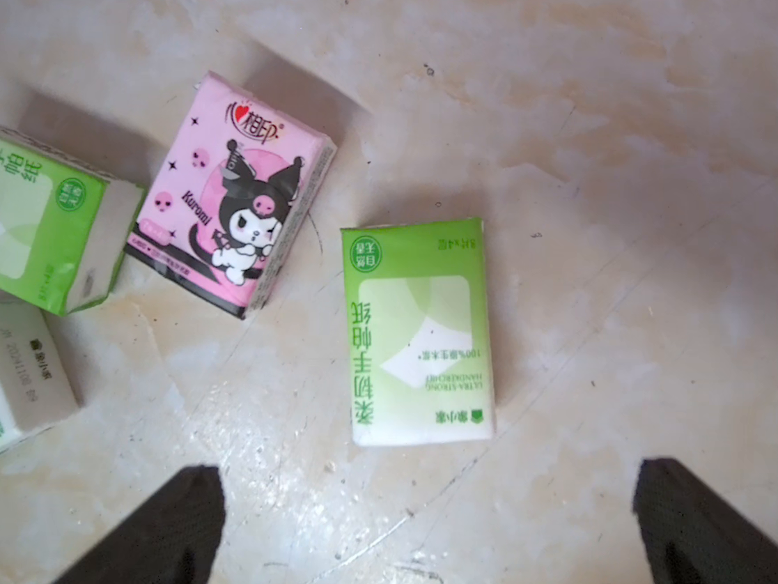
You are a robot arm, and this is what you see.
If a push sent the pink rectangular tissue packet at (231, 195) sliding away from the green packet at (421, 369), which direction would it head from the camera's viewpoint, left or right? Left.
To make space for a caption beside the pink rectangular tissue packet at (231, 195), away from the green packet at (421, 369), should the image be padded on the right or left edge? Left.
